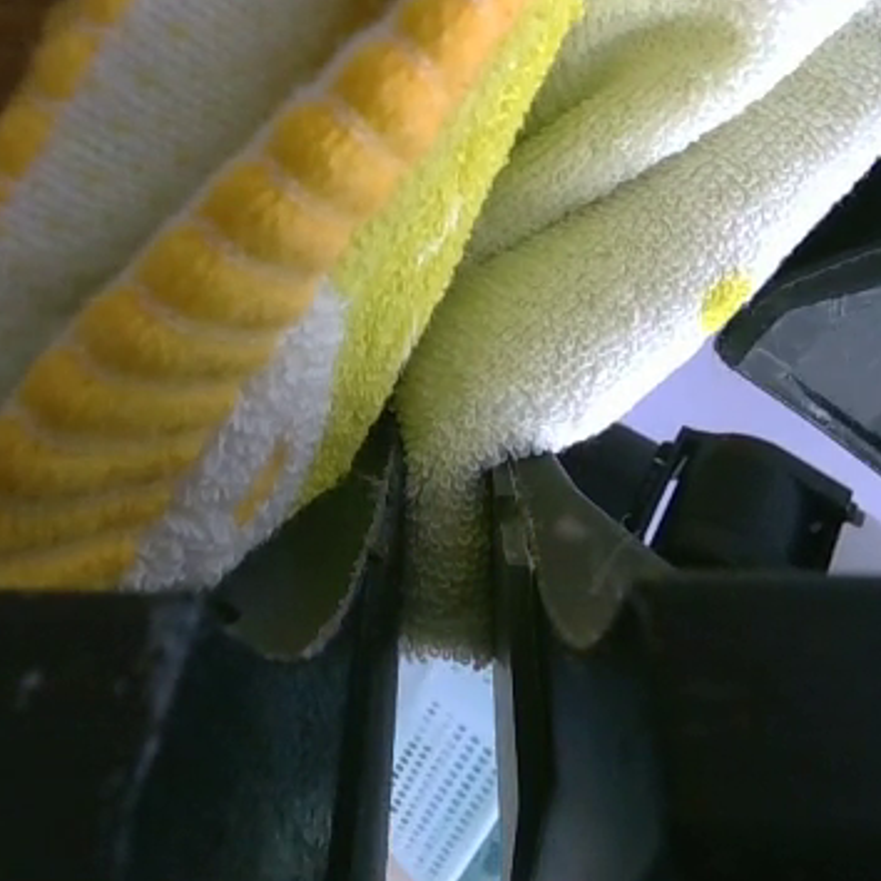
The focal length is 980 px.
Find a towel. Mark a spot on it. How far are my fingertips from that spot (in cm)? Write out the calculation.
Where the fingertips would meet: at (453, 426), depth ≈ 14.9 cm
Towel: at (155, 319), depth ≈ 8.6 cm
Ahead = object depth − fingertip depth = 8.6 − 14.9 = -6.3 cm
Right of the fingertips ≈ -2.5 cm
Down from the fingertips ≈ -1.7 cm
Straight-line distance = √(ahead² + right² + down²) = √((-6.3)² + (-2.5)² + (-1.7)²) = 7.0 cm
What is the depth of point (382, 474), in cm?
11.2
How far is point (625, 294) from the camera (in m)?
0.124
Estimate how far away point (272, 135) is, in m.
0.088
